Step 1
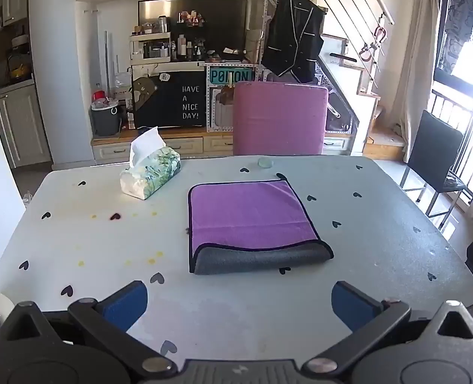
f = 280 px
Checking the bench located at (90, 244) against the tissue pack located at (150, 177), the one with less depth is the bench.
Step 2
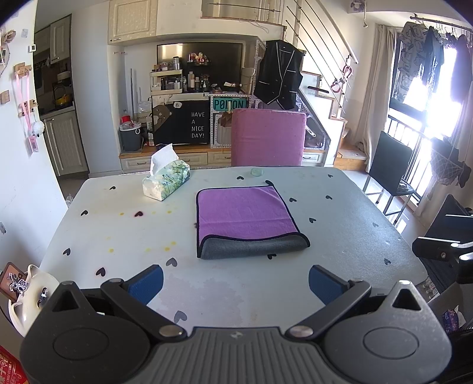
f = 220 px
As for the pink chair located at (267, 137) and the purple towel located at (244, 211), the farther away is the pink chair.
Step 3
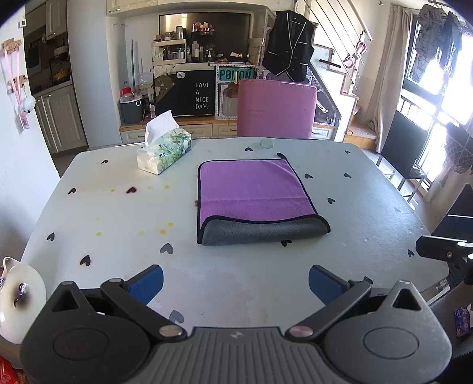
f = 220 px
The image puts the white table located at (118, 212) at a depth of 50 centimetres.
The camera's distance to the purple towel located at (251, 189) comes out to 58 centimetres.
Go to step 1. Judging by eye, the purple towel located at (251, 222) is 66 centimetres from the camera.
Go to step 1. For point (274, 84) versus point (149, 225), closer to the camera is point (149, 225).
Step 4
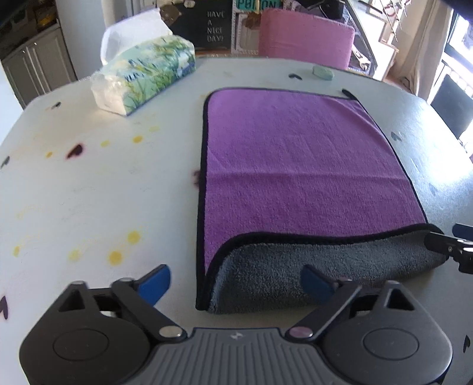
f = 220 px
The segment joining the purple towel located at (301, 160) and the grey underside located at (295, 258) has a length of 13 centimetres.
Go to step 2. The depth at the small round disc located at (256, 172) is 90 centimetres.
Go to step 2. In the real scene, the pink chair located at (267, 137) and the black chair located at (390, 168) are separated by 120 centimetres, point to point.
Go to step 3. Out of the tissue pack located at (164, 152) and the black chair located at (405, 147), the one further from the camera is the black chair.
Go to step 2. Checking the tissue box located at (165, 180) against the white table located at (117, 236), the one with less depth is the white table.
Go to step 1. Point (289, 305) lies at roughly 48 centimetres from the camera.
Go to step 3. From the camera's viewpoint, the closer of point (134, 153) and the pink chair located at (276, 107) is point (134, 153).
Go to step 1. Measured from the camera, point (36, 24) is 146 centimetres away.
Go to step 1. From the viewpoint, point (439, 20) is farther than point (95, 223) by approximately 129 centimetres.
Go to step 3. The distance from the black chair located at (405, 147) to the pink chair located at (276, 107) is 120 centimetres.
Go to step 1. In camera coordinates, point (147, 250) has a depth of 57 centimetres.
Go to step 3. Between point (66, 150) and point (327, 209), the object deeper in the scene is point (66, 150).
